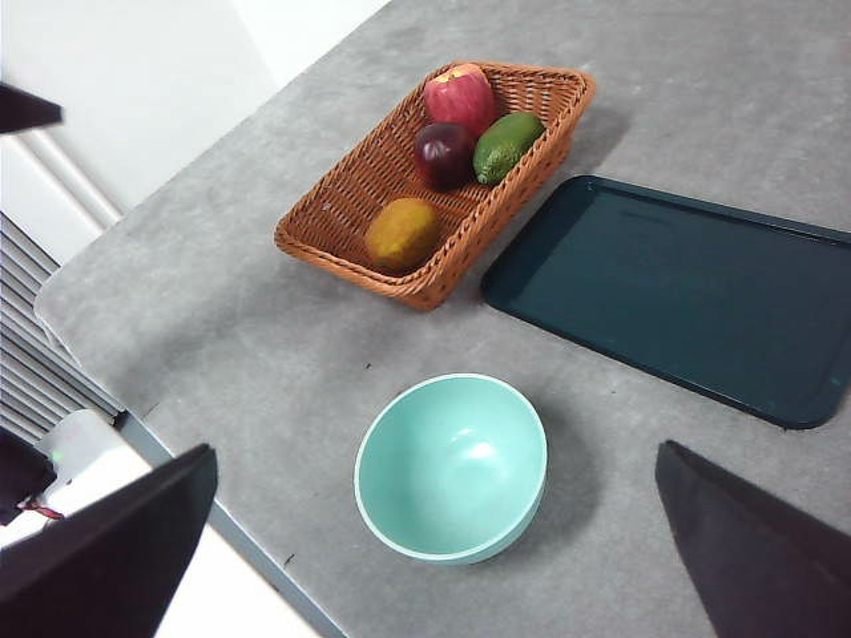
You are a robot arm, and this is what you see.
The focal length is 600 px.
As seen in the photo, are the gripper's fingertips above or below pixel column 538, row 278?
below

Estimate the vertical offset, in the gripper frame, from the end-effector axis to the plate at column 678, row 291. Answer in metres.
down: 0.072 metres

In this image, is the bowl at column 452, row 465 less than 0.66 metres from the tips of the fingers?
yes

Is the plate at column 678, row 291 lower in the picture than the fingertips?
no

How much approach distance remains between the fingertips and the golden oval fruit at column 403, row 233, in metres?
0.398 metres

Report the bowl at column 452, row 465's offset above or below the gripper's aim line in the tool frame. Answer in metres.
down: 0.172 metres

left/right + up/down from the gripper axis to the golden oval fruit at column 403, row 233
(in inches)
left: 1.1 inches, down: 1.8 inches

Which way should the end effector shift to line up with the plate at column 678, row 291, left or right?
right

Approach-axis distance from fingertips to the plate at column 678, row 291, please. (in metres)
0.319 metres

